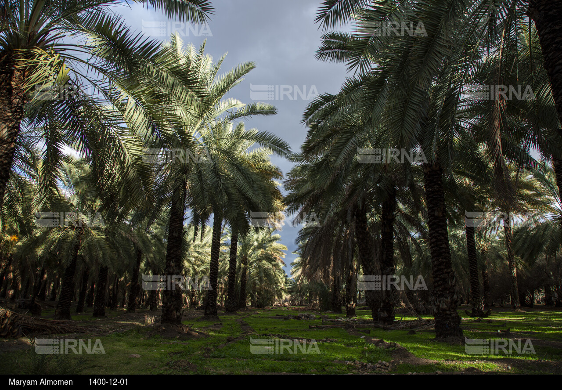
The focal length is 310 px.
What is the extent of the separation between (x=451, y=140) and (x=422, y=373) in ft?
19.8

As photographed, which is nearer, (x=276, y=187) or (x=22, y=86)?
(x=22, y=86)

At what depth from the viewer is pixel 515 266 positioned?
917 inches

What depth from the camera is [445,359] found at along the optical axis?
6523 mm

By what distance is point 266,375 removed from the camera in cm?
545

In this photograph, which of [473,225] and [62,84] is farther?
[473,225]

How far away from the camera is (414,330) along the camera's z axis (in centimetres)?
1197

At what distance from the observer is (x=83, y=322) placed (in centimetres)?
1443

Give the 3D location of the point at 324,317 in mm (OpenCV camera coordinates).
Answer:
(2850, 7977, 20062)

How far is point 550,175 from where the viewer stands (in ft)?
63.9

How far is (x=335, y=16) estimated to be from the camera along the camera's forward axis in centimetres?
658

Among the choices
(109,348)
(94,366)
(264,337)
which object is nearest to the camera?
(94,366)

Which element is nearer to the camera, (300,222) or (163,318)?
(163,318)

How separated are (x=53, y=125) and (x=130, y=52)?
3.13 meters

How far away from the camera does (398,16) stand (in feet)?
19.2

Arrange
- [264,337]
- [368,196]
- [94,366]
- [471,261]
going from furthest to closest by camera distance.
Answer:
[471,261]
[368,196]
[264,337]
[94,366]

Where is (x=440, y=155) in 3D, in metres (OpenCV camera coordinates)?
(5.00, -1.23, 9.62)

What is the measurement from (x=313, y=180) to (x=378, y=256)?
28.6 feet

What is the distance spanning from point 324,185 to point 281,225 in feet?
46.9

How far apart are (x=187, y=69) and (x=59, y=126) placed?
3.49 meters

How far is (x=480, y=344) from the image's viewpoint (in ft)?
27.0

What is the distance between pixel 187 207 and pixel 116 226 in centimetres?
427

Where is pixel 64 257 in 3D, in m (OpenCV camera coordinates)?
(-11.61, 3.34, 16.52)
